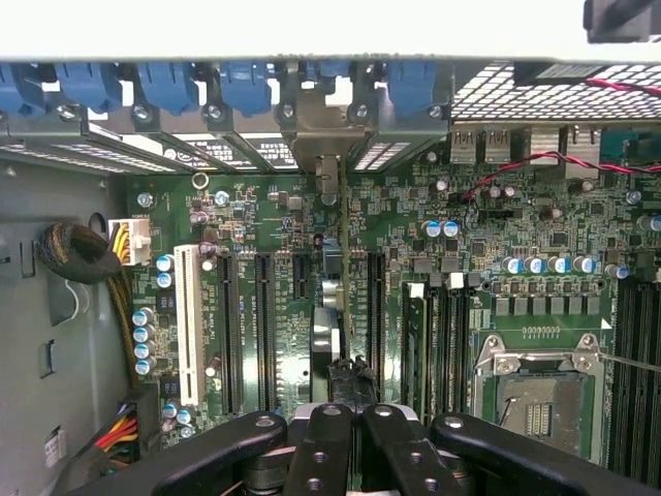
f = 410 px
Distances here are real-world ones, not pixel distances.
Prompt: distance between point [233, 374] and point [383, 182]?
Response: Approximately 5.3 inches

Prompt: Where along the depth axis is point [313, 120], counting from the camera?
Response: Approximately 4.5 inches

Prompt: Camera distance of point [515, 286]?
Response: Approximately 9.0 inches

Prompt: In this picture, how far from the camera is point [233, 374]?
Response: Approximately 9.0 inches

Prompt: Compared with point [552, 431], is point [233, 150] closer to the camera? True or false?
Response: True

